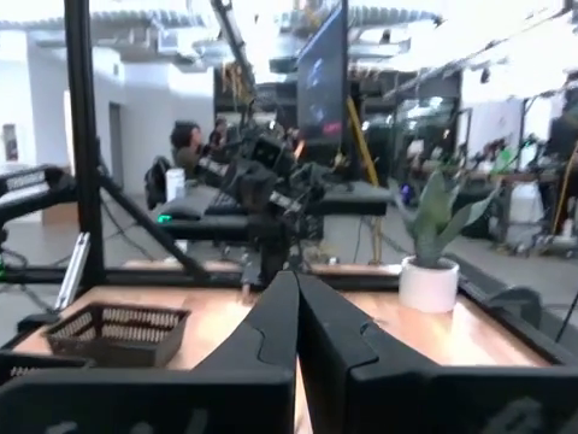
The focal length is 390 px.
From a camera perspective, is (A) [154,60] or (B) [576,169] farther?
(A) [154,60]

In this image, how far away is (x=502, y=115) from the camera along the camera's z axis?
15.190ft

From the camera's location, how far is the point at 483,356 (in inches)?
21.63

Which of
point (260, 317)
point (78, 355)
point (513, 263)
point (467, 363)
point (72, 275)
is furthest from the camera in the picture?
point (513, 263)

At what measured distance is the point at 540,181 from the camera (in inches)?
155.83

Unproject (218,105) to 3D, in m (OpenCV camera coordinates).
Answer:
(-0.864, -1.354, 4.693)

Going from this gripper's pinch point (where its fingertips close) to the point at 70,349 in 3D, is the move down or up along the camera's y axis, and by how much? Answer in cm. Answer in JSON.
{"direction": "down", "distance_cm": 13.8}

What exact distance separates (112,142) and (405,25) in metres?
3.749

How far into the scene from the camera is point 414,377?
4.4 centimetres

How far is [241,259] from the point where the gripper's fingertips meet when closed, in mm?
848

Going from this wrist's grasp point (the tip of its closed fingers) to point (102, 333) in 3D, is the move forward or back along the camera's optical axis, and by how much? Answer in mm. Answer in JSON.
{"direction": "forward", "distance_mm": 436}

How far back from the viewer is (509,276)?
3193 mm

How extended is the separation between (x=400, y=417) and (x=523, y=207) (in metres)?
4.598

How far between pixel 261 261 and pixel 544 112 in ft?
15.894

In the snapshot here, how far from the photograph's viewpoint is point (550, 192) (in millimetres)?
3920

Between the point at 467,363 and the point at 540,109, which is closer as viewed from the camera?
the point at 467,363

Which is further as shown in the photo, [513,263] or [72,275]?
[513,263]

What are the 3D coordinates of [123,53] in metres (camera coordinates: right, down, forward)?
(-1.953, -1.923, 4.446)

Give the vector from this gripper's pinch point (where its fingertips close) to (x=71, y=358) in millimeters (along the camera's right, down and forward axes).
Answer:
(-239, 135, 294)

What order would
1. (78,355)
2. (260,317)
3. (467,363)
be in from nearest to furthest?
(260,317), (78,355), (467,363)

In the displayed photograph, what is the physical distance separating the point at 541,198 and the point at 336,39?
3707 mm

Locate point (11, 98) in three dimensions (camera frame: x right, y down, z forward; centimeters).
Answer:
(-305.8, -130.8, 405.2)

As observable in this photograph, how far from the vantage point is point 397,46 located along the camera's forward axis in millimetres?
4687

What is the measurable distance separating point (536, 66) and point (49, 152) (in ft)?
18.489

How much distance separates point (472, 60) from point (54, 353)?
17.312 feet

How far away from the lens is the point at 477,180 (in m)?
4.385

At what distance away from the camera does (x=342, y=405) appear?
6.5 centimetres
